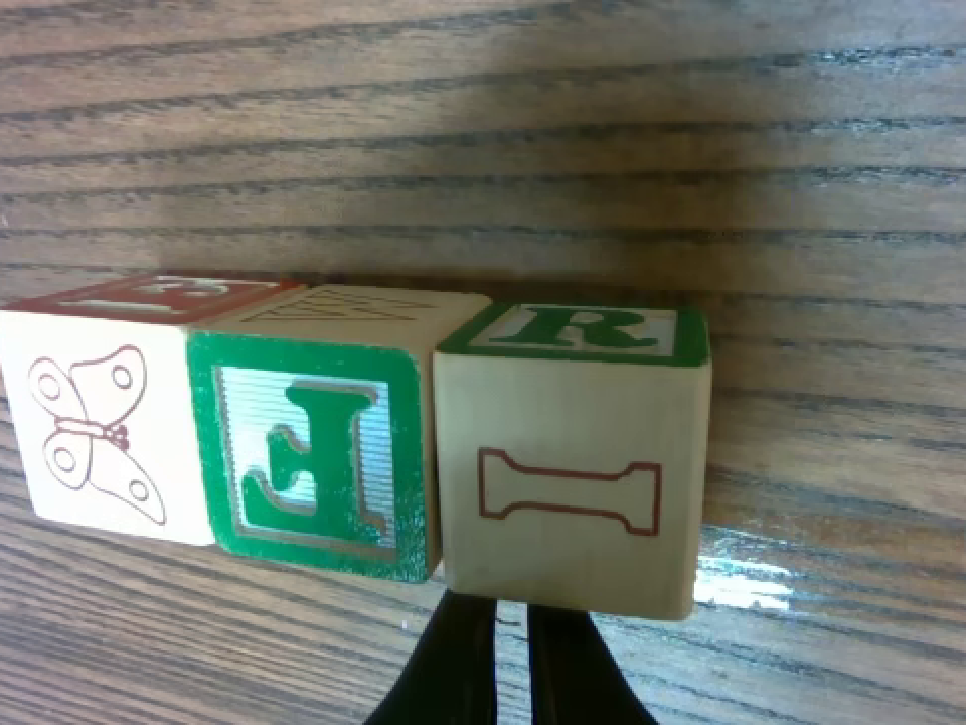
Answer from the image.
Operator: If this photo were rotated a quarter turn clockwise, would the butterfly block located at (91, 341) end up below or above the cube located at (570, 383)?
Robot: above
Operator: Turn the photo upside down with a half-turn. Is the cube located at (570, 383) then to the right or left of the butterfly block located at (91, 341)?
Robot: left
